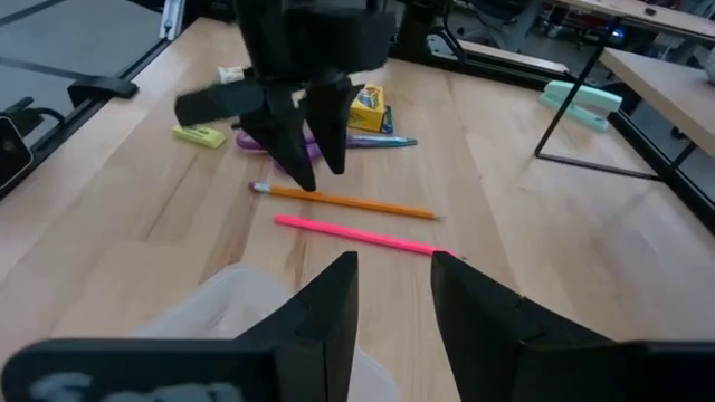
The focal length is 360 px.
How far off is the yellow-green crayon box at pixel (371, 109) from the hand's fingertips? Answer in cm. 34.1
